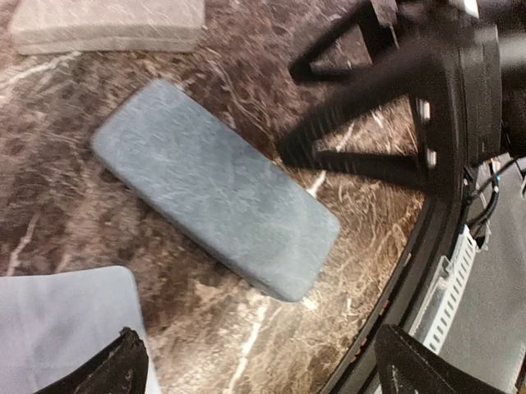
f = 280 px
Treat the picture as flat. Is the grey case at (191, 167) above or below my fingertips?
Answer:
Above
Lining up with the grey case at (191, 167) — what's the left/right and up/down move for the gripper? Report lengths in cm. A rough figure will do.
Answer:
Left: 4 centimetres, up: 4 centimetres
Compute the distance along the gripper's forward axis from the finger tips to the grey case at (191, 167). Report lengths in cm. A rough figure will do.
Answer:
9 centimetres
